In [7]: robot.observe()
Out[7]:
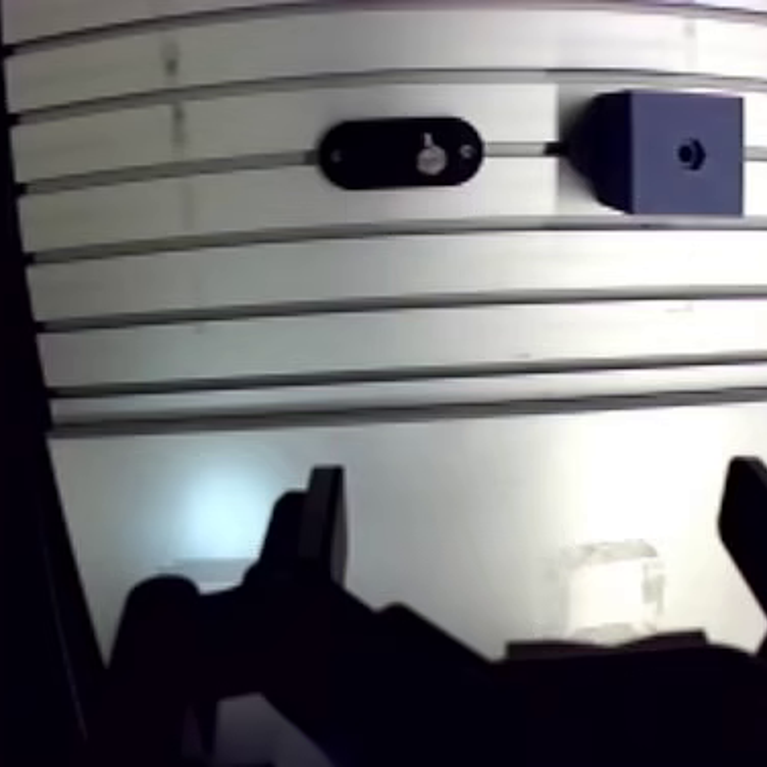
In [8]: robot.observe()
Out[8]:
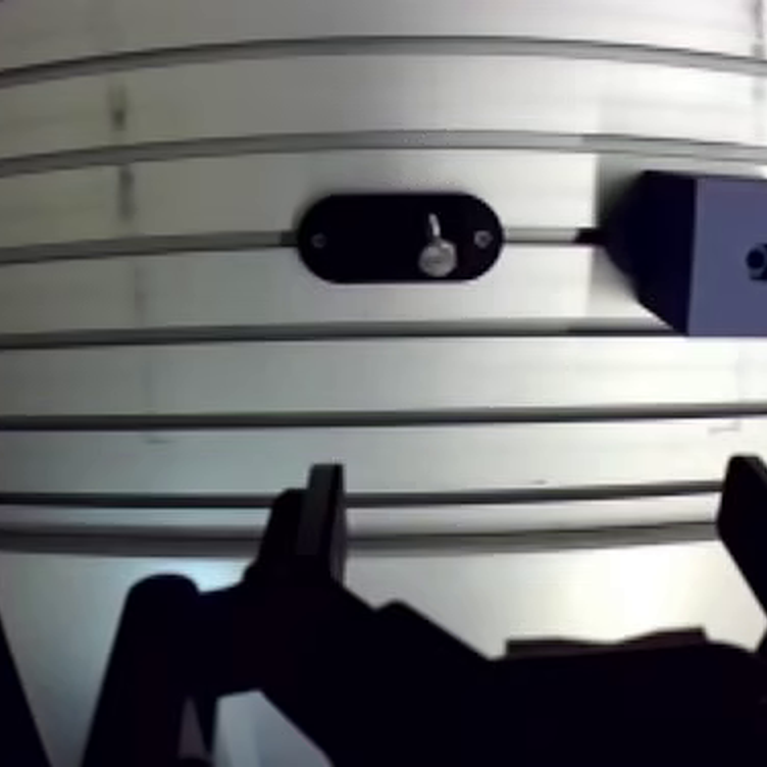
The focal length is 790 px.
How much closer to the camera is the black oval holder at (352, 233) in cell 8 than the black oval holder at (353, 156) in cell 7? 8.9 centimeters
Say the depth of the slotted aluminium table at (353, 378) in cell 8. approx. 42.4 centimeters
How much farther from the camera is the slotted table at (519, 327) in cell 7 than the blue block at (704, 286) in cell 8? 18.9 centimeters
